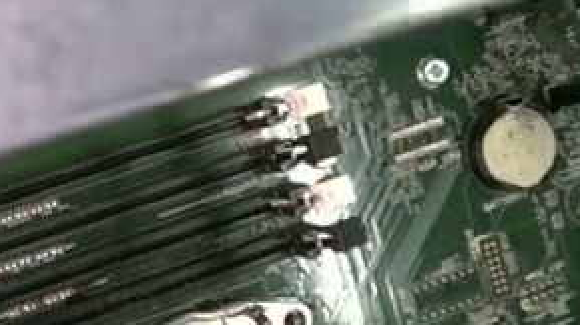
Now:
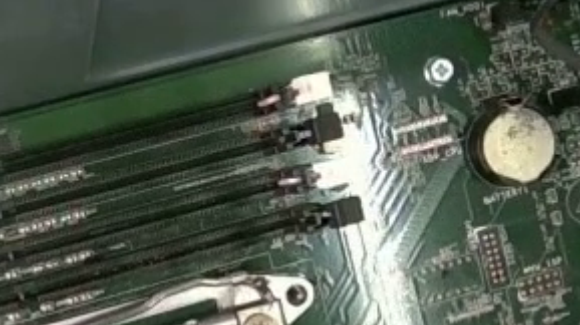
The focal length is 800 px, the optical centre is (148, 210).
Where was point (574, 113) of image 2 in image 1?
[572, 109]
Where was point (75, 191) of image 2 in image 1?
[52, 226]
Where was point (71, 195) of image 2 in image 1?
[47, 231]
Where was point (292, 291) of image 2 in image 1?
[289, 318]
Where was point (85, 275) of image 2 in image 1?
[67, 318]
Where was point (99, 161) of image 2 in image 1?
[75, 191]
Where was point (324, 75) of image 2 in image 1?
[318, 87]
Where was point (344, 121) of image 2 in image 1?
[340, 136]
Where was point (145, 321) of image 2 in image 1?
out of view
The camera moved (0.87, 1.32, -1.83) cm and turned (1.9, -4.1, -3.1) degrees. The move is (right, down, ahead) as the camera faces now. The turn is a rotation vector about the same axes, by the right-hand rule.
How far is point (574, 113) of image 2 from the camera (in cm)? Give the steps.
Same point in image 1: (572, 109)
Lens distortion: small
With the camera's turn undone = (572, 109) rotated by (-1.9, 4.1, 3.1) degrees = (651, 158)
Disparity in x = 651 - 574 = 77 px
Pixels from centre = 651 - 148 = 503 px
Depth = (focal length * move right - pixels from centre * move ahead) / disparity = (800 * 0.87 - 503 * (-1.83)) / 77 = (696 - (-920.49)) / 77 = 1616.49 / 77 = 21.0 cm
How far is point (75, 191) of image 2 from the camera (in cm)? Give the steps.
Same point in image 1: (52, 226)
Lens distortion: small
With the camera's turn undone = (52, 226) rotated by (-1.9, 4.1, 3.1) degrees = (108, 249)
Disparity in y = 249 - 191 = 58 px
Pixels from centre = 249 - 210 = 39 px
Depth = (focal length * move down - pixels from centre * move ahead) / disparity = (800 * 1.32 - 39 * (-1.83)) / 58 = (1056 - (-71.37)) / 58 = 1127.37 / 58 = 19.4 cm
